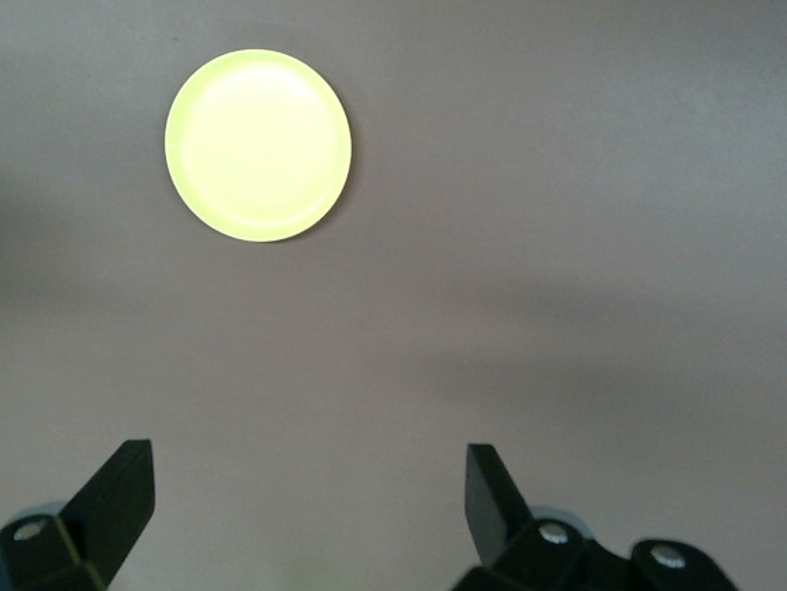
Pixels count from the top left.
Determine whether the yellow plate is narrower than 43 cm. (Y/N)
Y
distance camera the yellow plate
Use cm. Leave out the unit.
52.2
